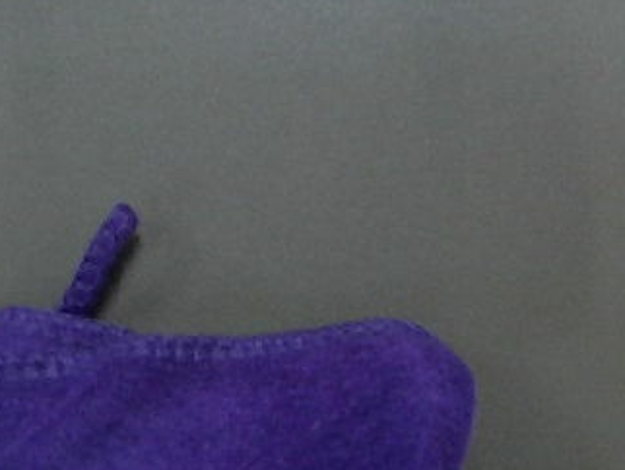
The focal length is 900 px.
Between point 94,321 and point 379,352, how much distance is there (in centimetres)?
5.7

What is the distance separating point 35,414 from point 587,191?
0.12 m

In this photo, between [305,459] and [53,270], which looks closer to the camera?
[305,459]

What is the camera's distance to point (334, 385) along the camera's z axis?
0.565 feet

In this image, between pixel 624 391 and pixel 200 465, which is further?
pixel 624 391

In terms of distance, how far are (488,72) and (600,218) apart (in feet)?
0.12

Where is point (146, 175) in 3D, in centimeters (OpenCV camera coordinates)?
(-3.5, -1.3, 18.9)

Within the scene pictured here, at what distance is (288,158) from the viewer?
0.622 ft

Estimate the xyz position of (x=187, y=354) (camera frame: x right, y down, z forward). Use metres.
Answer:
(-0.025, 0.023, 0.175)

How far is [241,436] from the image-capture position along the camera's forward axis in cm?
16.9

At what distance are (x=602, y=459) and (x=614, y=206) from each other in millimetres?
52

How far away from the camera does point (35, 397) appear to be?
0.564ft

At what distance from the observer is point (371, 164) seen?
0.625ft

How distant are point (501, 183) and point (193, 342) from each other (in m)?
0.07

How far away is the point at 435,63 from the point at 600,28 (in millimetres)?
35

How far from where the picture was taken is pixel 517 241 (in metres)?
0.19

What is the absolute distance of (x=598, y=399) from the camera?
193 millimetres

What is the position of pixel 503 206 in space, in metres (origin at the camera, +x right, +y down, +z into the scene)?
(0.039, -0.006, 0.192)

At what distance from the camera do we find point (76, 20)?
0.615 ft

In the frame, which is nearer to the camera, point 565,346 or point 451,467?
point 451,467

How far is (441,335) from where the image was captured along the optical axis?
192 millimetres
